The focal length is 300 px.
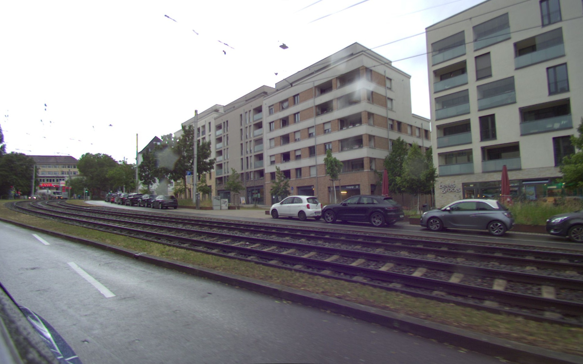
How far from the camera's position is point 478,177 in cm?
2843

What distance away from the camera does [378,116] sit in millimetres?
40222

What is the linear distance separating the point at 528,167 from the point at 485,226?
18200 mm

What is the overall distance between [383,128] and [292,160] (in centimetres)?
1464

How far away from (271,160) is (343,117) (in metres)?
15.9

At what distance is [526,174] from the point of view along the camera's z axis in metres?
25.7

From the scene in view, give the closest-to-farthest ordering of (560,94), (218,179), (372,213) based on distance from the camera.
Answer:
(372,213), (560,94), (218,179)

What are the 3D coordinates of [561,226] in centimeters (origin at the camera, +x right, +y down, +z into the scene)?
(996, 161, 1100)

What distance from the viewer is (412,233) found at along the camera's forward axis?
40.5 feet

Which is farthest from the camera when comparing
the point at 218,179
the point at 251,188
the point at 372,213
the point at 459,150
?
the point at 218,179

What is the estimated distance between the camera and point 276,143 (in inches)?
2024

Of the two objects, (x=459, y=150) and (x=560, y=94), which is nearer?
(x=560, y=94)

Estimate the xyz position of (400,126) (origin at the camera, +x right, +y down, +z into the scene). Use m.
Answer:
(16.61, -7.77, 44.32)

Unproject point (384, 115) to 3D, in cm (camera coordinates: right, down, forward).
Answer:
(1331, -866, 4115)

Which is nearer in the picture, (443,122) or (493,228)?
(493,228)

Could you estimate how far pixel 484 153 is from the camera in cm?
2833

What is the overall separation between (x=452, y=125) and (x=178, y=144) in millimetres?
29529

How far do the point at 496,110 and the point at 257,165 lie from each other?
37.8 m

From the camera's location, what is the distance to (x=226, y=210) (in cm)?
2933

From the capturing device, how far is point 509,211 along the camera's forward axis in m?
11.9

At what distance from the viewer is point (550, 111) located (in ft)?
95.6

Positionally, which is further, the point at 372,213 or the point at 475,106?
the point at 475,106

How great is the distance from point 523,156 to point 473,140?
4144 mm
